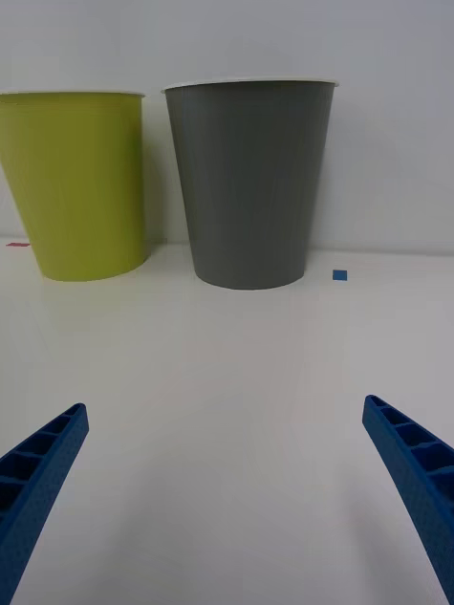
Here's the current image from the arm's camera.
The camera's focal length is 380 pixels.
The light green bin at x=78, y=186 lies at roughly 0.453 metres from the camera.
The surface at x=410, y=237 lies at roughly 0.565 metres from the camera.
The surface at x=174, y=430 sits 0.258 metres from the camera.
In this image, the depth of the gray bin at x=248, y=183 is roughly 0.403 metres.
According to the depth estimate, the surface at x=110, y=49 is 0.536 metres from the camera.
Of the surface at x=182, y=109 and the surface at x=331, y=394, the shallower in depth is the surface at x=331, y=394.
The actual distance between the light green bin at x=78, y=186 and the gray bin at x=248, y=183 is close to 0.210 metres.
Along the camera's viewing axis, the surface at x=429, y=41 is 0.459 metres out.
